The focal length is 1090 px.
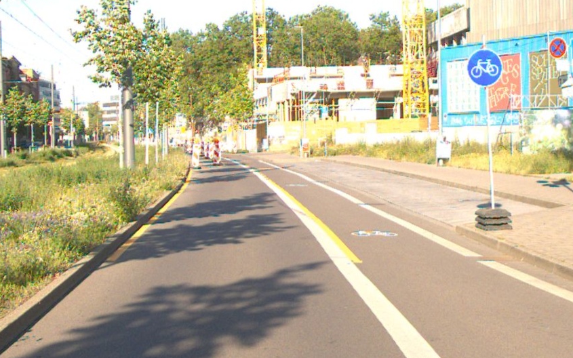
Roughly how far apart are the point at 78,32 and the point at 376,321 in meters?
23.8

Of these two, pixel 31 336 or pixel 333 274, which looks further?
pixel 333 274

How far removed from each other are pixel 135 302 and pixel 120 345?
6.81 feet

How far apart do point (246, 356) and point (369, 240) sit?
9.17m

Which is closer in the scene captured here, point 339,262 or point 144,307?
point 144,307

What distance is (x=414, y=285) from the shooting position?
1158 centimetres

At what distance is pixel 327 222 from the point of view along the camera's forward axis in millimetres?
20256

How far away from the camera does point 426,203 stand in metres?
26.0

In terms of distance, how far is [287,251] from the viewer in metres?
15.0

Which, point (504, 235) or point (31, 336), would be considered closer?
point (31, 336)

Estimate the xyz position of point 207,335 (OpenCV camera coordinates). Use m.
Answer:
(-0.61, 1.16, 8.60)

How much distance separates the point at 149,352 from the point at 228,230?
10520mm

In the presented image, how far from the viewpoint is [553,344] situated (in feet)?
27.2

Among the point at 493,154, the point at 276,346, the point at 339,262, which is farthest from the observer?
the point at 493,154

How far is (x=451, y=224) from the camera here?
19.9 metres

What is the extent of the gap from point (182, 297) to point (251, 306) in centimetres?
89

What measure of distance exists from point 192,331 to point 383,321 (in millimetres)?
1636

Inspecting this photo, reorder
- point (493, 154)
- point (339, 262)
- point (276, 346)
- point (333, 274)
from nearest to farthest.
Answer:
point (276, 346) < point (333, 274) < point (339, 262) < point (493, 154)

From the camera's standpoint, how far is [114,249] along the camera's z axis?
590 inches

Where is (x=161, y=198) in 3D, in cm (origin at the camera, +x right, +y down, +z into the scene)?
(-291, 43, 2551)

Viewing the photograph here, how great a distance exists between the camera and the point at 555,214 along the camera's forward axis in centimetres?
1930

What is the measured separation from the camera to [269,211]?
76.5ft

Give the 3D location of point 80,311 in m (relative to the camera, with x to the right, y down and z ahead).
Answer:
(-1.85, 1.13, 9.86)
